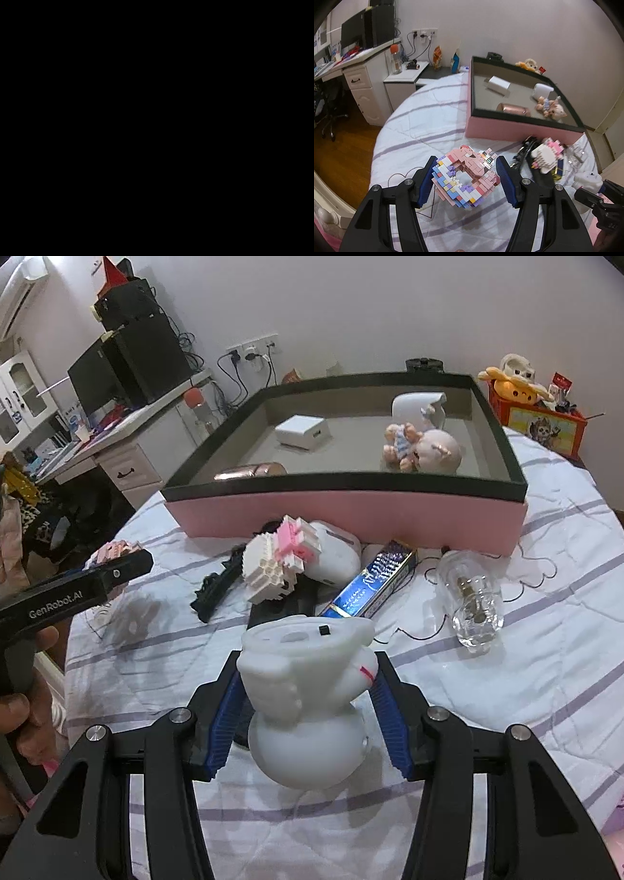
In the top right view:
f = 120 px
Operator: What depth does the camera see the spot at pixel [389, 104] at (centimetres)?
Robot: 94.5 centimetres
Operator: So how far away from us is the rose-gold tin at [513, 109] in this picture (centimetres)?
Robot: 18.0 centimetres
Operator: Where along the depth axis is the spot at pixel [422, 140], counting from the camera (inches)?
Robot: 6.8 inches
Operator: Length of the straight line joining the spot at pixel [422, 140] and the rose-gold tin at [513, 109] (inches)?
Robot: 6.0 inches
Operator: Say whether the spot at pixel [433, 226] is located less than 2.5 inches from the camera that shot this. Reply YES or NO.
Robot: NO
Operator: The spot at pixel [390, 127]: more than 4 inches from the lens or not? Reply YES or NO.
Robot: YES
